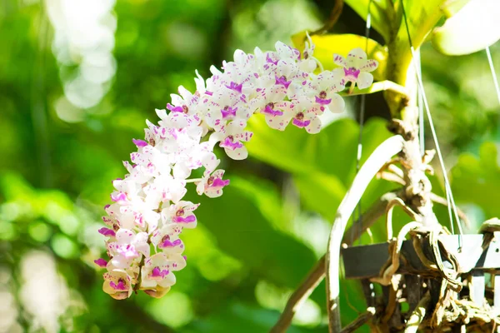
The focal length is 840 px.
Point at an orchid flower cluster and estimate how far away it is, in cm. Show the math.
Location: (194, 143)
Opposite edges: (99, 265), (357, 48)
Size in the image = √((357 − 99)² + (265 − 48)²) = 337 px
Real size ≈ 26.8 cm
Distance = focal length × real size ÷ size in the image = 840 × 26.8 ÷ 337 = 66.8 cm
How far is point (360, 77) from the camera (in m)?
0.718
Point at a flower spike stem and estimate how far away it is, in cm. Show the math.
Location: (378, 88)
Opposite edges: (339, 92), (406, 88)
Size in the image = √((406 − 339)² + (92 − 88)²) = 67 px
Real size ≈ 6.0 cm
Distance = focal length × real size ÷ size in the image = 840 × 6.0 ÷ 67 = 75.2 cm
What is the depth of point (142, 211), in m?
0.641
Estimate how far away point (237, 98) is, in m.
0.683
